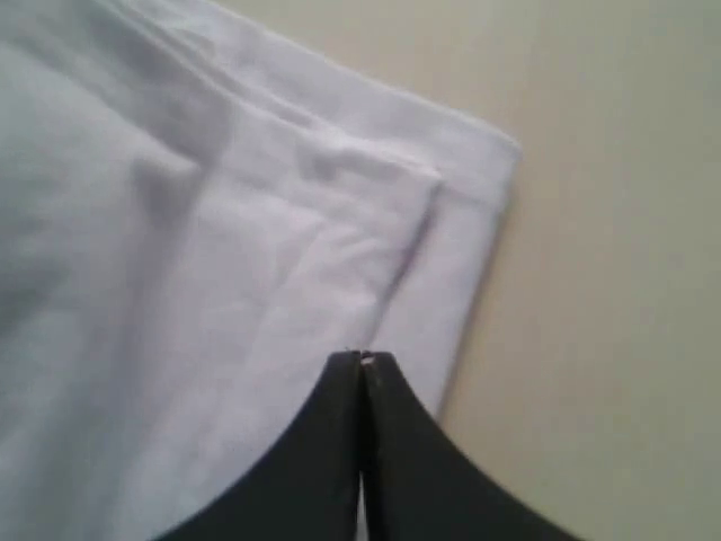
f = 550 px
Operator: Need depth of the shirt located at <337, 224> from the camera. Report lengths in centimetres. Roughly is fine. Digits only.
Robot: 15
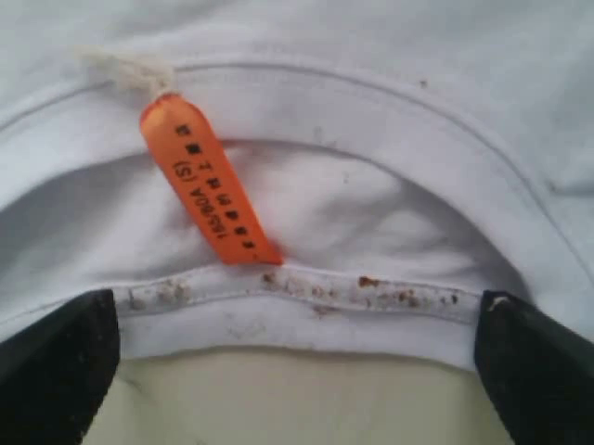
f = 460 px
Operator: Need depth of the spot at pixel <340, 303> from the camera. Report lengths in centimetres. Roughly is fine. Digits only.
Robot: 13
